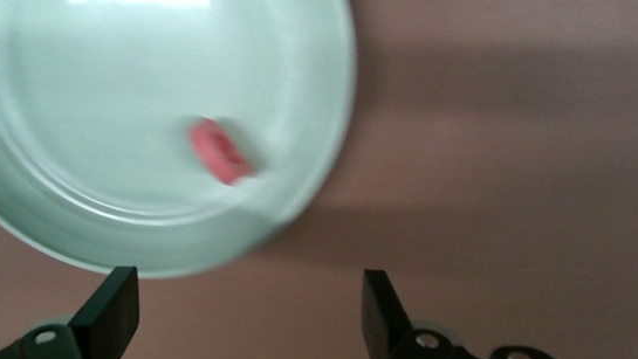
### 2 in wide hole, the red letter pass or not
Yes.

